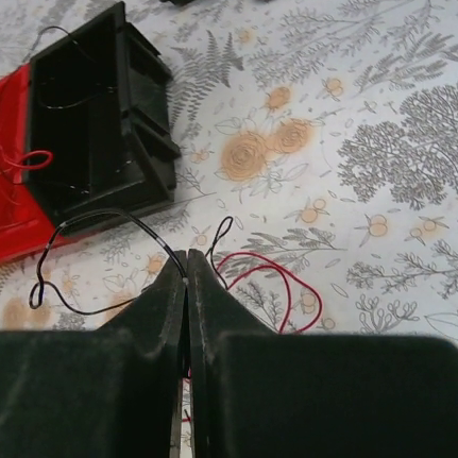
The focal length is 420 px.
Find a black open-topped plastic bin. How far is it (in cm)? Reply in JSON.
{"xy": [98, 101], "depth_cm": 45.5}
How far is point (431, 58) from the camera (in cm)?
29.0
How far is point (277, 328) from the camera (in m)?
0.289
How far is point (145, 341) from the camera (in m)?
0.071
